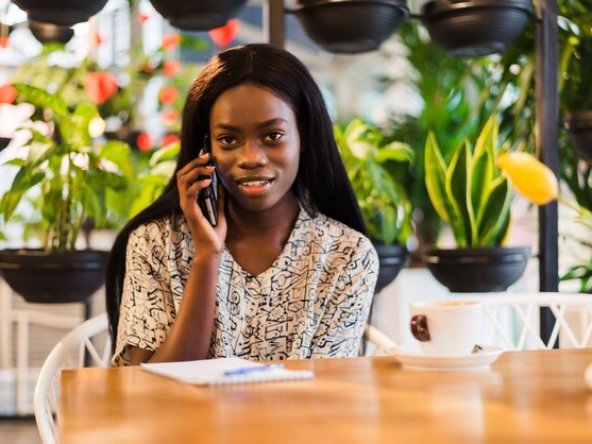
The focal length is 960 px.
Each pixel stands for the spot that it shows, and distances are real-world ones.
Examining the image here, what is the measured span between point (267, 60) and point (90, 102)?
3.10 m

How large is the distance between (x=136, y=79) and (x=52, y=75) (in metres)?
0.42

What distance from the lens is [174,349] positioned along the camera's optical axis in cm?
165

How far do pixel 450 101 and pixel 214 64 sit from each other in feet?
8.80

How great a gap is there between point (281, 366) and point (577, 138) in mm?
1554

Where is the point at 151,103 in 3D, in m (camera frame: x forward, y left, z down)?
(6.47, 0.97, -0.79)

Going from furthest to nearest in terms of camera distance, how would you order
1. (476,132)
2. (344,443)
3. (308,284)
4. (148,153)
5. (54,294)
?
(148,153) > (476,132) > (54,294) > (308,284) > (344,443)

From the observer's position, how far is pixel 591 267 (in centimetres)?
319

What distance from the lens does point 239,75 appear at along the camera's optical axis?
181 centimetres

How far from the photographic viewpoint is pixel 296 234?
6.16 feet

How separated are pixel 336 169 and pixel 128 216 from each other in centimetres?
111

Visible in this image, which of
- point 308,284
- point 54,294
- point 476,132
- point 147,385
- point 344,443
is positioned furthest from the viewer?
point 476,132

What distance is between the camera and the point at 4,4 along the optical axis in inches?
142

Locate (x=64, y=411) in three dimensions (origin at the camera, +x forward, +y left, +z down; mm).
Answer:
(998, 240, 196)

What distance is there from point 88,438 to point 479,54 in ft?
6.19

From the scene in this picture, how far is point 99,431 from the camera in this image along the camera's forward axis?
35.4 inches

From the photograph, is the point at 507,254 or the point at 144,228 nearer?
the point at 144,228

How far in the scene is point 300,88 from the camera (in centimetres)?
187

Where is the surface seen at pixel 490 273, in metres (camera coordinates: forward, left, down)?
(2.55, -0.51, 0.14)

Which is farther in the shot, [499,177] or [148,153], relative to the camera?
[148,153]

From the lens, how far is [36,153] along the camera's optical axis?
2528mm

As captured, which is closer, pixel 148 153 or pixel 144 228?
pixel 144 228

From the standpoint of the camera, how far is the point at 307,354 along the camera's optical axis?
1741 millimetres
